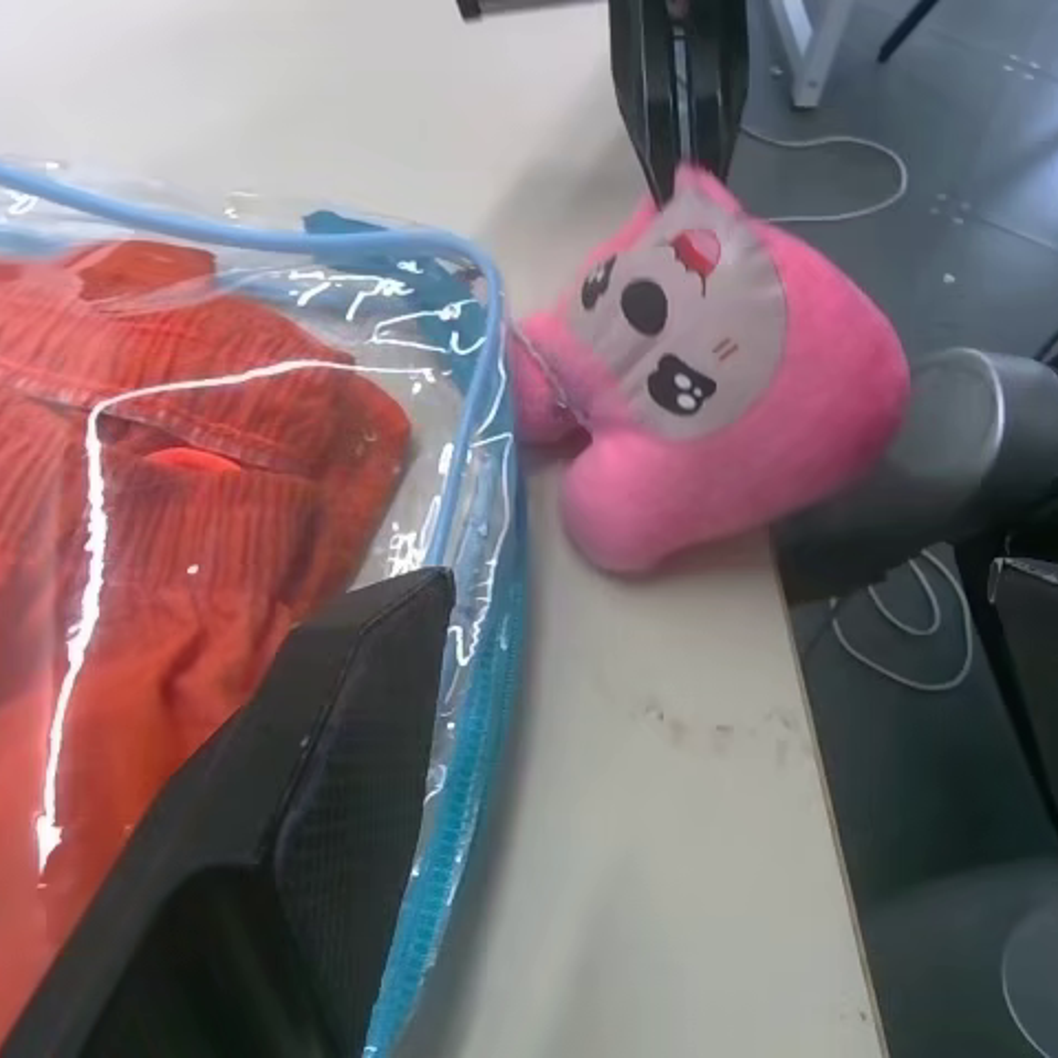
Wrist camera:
From the camera's view, does the orange cloth located at (247,490) sit to the right or to the left of the pink plush toy located at (732,380)? left
Does the pink plush toy located at (732,380) measure over 17 cm across? no
